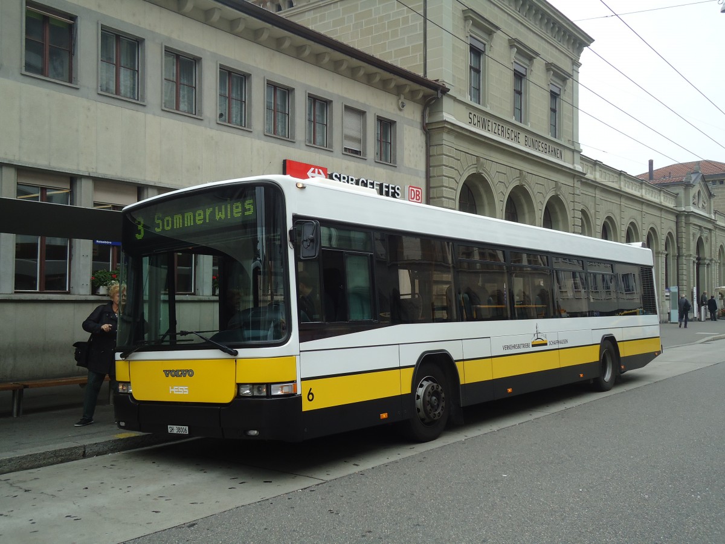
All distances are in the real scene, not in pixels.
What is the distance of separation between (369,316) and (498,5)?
69.9ft

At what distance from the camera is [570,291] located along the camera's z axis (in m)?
12.3

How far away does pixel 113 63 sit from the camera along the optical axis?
45.2 feet

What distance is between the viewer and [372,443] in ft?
28.0

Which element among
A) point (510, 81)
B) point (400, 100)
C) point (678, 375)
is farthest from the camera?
point (510, 81)

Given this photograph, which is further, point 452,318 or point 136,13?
point 136,13

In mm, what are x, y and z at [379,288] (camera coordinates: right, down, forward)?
(191, 178, 7934)

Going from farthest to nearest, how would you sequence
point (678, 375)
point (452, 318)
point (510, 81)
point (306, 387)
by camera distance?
point (510, 81) → point (678, 375) → point (452, 318) → point (306, 387)

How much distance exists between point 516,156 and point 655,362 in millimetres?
10130

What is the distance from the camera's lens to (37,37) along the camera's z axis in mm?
12641

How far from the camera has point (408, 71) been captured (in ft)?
72.1

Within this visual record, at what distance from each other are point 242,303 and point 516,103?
23135 mm

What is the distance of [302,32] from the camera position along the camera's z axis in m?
17.2

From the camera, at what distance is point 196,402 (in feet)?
22.4

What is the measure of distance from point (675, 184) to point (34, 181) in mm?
47317

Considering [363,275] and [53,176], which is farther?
[53,176]

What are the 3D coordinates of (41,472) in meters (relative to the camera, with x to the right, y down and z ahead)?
(-3.20, 2.00, 7.12)

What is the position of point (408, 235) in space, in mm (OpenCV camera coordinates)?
(539, -432, 8453)

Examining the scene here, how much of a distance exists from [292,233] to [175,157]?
28.9ft

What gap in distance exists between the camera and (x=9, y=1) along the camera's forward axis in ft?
39.4

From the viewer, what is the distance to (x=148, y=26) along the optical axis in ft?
46.9

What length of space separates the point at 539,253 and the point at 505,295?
1498 mm

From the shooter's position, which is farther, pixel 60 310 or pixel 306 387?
pixel 60 310
